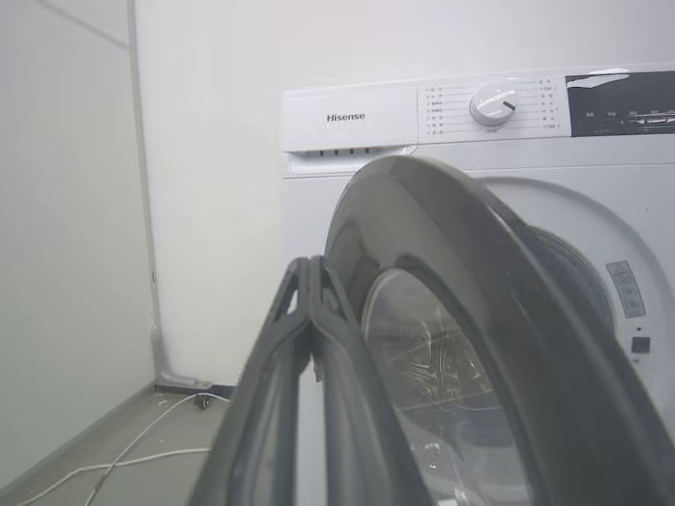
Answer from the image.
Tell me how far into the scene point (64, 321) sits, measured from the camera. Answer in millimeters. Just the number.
884
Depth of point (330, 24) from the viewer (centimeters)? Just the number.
101
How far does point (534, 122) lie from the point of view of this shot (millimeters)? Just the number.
459
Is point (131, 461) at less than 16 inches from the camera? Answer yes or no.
No.
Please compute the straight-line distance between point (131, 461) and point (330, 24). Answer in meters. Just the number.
1.41
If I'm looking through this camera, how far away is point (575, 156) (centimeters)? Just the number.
45
